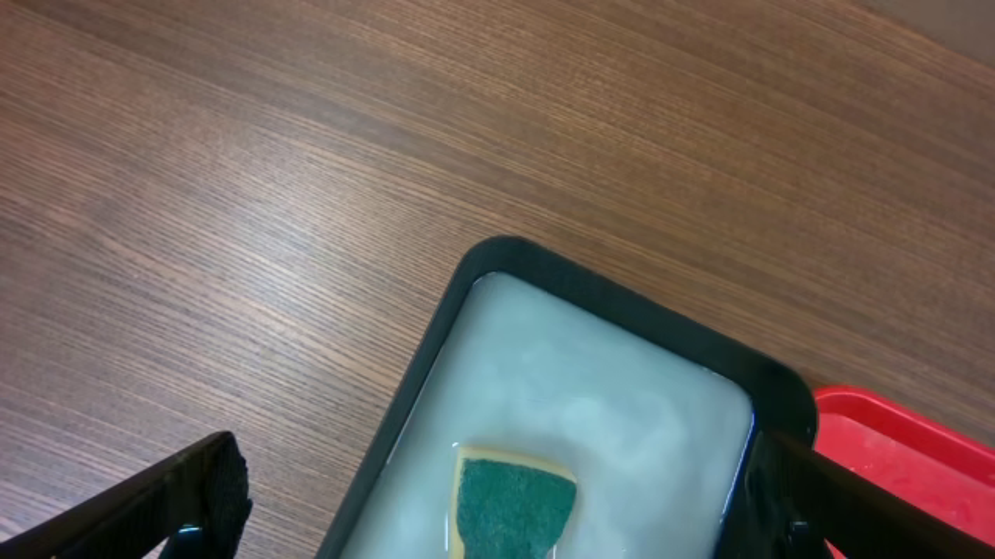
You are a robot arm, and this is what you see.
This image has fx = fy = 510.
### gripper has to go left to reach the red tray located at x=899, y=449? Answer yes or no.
no

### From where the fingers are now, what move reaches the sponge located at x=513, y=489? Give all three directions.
0.008 metres right, 0.109 metres down and 0.089 metres forward in the gripper frame.

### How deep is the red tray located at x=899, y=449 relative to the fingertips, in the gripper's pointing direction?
0.138 metres or so.

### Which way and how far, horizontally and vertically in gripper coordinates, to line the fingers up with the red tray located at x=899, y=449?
Aligning the claw with the red tray located at x=899, y=449 in the tool frame takes 0.224 metres right and 0.135 metres down.

